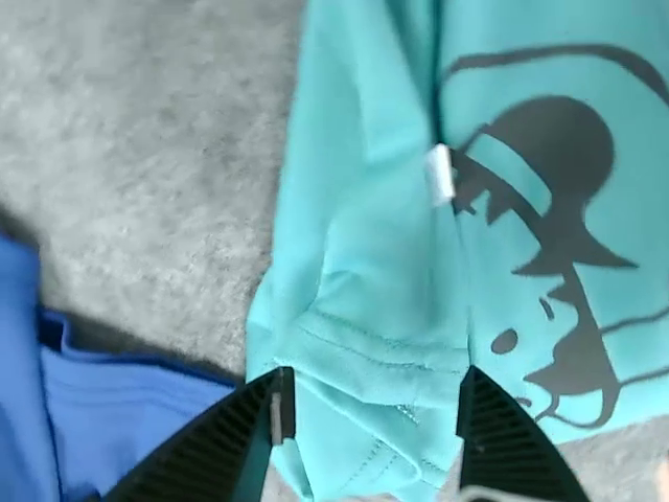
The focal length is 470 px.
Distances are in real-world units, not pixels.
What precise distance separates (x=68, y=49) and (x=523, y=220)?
15.2 cm

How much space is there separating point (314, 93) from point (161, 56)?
6.1 centimetres

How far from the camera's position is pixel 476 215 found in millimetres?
143

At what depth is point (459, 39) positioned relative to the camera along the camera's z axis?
0.424ft

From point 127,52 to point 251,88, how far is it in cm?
4.1

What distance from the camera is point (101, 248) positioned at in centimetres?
17.8

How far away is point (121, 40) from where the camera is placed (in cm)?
15.2

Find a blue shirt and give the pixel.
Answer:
(64, 409)

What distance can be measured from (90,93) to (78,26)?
0.066 ft

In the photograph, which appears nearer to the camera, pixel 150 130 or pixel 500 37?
pixel 500 37

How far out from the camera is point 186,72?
0.156 metres

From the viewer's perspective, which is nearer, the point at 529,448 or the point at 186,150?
the point at 529,448

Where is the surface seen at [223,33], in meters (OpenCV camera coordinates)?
(-0.031, -0.067, 0.151)

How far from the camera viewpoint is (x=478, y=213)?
0.143m

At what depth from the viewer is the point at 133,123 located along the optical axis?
0.529 feet

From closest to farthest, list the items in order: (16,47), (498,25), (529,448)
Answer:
(529,448), (498,25), (16,47)

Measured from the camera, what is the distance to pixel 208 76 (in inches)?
6.15

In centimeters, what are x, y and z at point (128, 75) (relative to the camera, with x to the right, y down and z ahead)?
(-6.3, -5.6, 15.6)
